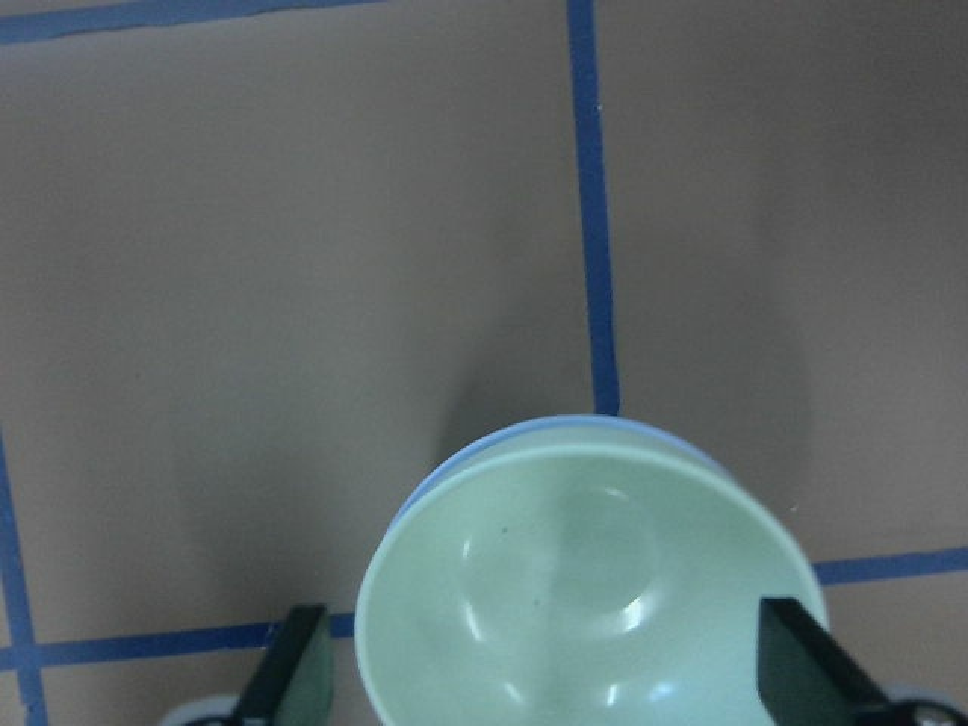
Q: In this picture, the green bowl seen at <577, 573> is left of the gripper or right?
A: right
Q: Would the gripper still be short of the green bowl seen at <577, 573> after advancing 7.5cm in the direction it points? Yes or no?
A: yes
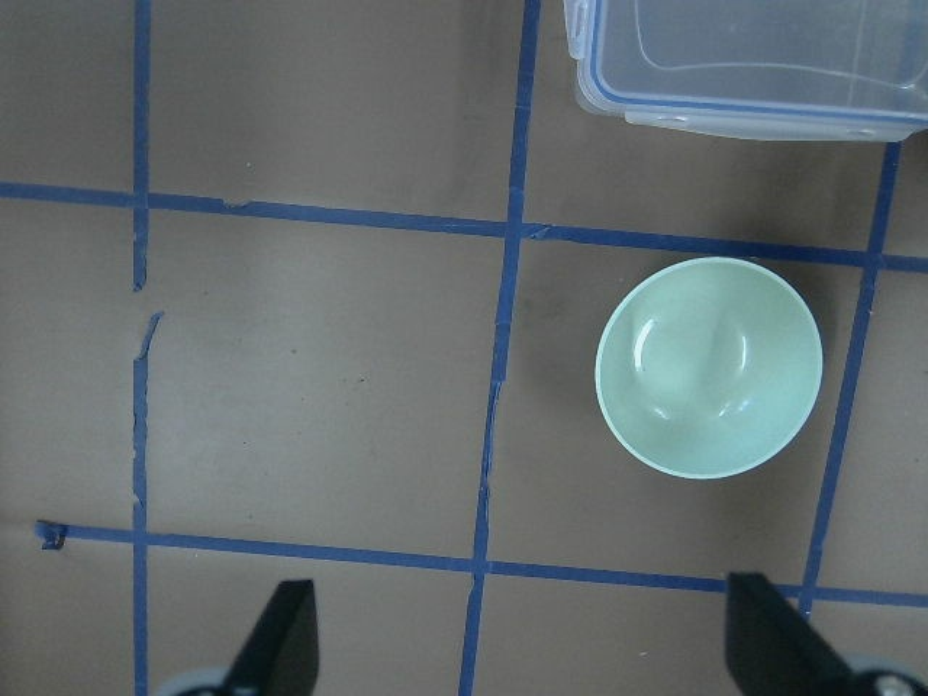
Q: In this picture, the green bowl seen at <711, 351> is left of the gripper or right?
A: right
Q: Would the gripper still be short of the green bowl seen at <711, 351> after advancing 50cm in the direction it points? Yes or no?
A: no
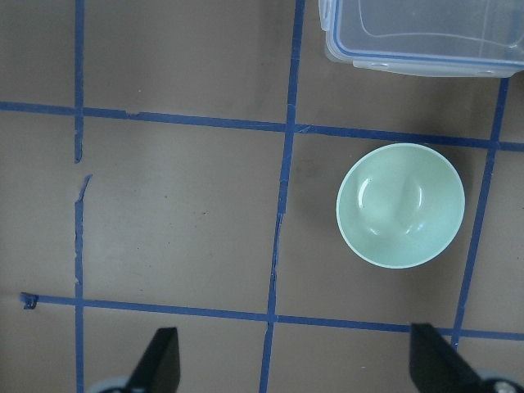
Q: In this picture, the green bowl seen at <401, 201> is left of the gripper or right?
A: right
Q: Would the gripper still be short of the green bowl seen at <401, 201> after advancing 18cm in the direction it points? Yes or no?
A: yes
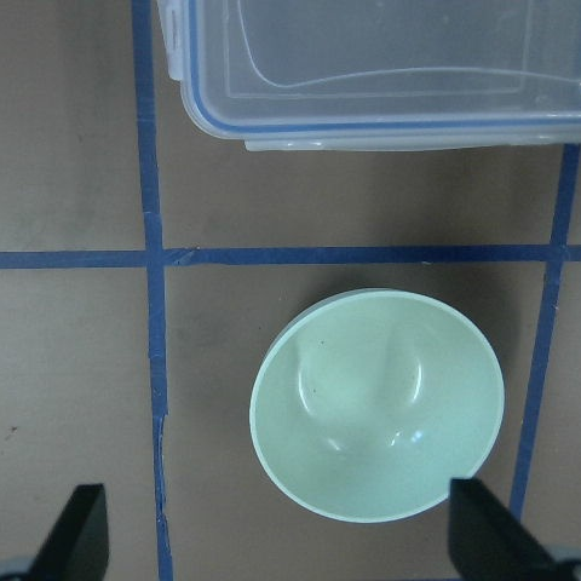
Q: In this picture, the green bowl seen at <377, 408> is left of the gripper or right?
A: right
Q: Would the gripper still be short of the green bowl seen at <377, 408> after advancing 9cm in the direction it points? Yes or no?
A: yes
